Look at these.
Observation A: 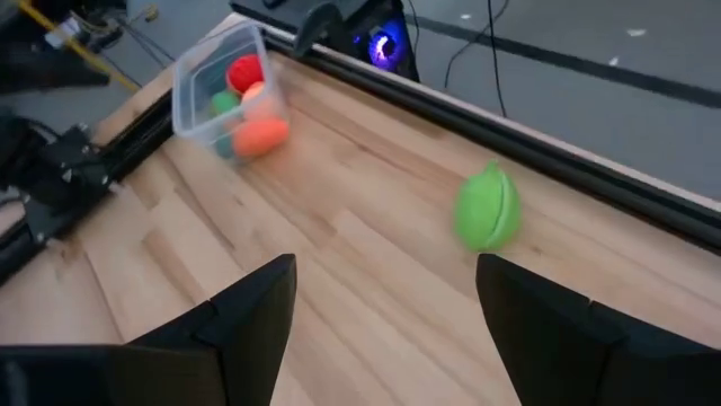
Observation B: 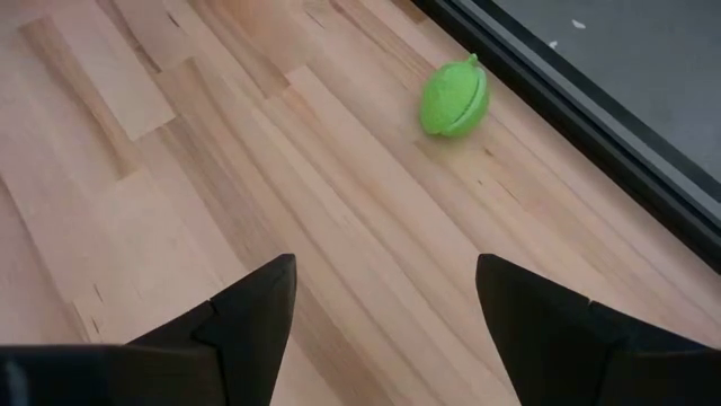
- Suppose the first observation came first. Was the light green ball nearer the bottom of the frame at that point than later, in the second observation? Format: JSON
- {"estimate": "yes"}
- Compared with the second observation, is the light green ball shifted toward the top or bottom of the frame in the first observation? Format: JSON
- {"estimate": "bottom"}
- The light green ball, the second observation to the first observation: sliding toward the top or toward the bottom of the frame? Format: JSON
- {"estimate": "toward the bottom"}
